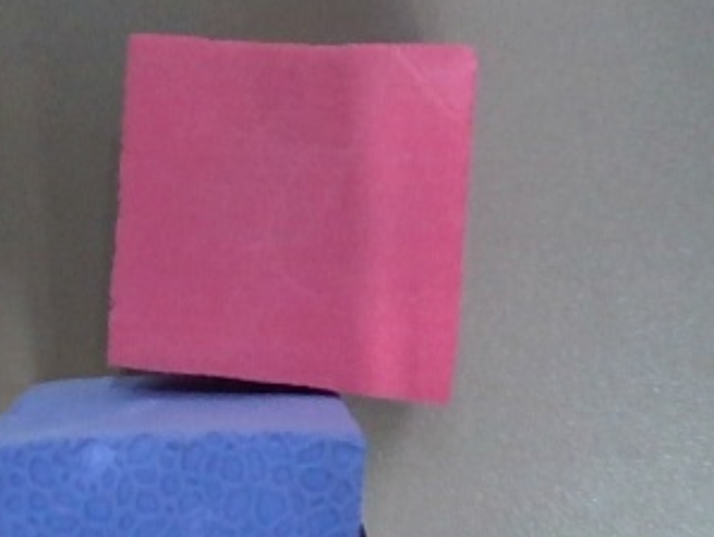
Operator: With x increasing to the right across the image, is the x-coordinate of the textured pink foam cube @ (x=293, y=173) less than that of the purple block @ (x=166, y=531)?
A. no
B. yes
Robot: A. no
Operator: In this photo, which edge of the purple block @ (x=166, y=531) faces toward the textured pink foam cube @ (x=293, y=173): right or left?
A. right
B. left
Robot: A. right
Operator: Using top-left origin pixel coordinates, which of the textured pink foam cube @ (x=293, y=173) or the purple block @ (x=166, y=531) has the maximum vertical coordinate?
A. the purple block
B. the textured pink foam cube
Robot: A. the purple block
